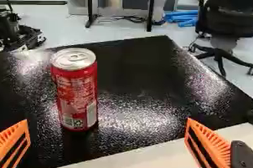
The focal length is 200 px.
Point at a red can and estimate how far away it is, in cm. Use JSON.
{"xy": [74, 92], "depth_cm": 24.9}
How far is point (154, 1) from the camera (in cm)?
292.8
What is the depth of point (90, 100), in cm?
26.4
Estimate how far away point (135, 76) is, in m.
0.402
